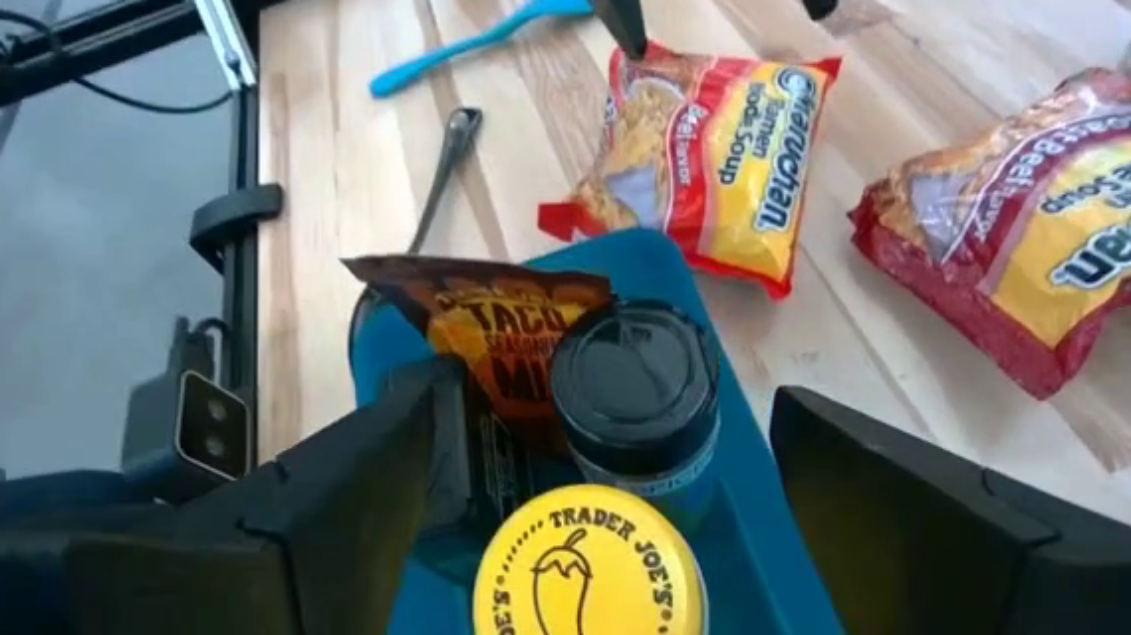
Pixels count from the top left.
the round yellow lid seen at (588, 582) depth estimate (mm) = 134
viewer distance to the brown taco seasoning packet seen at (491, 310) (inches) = 8
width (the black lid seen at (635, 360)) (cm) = 4
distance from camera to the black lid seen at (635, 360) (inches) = 7
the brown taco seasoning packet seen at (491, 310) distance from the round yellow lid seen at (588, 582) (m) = 0.09
